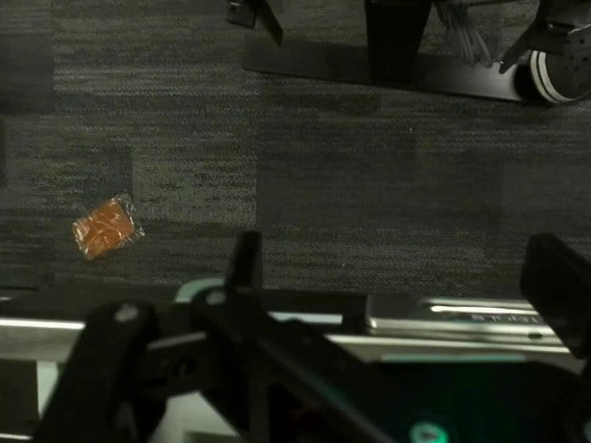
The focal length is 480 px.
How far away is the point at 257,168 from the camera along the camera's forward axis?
1.122 m

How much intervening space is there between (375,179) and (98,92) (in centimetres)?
69.9

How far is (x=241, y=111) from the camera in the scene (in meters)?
1.121

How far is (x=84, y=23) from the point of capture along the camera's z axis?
3.870 feet

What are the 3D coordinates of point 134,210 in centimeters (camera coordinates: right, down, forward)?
(-39.1, -2.8, 118.1)

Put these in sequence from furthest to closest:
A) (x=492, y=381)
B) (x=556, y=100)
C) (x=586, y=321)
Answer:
(x=556, y=100) > (x=586, y=321) > (x=492, y=381)

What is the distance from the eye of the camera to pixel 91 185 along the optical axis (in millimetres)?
1197

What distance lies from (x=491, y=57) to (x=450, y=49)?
8.7 cm

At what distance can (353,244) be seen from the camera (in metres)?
1.090

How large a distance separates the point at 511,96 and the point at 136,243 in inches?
36.12

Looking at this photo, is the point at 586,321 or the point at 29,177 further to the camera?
the point at 29,177

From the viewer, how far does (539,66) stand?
3.143 ft

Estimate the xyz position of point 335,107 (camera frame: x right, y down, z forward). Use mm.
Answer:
(90, -257, 1083)

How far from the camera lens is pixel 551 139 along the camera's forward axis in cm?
100.7

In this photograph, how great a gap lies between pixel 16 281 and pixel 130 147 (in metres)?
0.462

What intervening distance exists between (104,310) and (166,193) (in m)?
1.093

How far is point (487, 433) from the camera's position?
0.076 meters

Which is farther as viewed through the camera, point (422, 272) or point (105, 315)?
point (422, 272)

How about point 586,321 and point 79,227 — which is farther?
point 79,227

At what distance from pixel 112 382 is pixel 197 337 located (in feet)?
0.089

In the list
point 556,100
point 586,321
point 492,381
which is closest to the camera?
point 492,381

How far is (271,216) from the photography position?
3.680 ft

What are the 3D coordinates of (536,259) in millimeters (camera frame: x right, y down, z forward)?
(77, 12, 151)
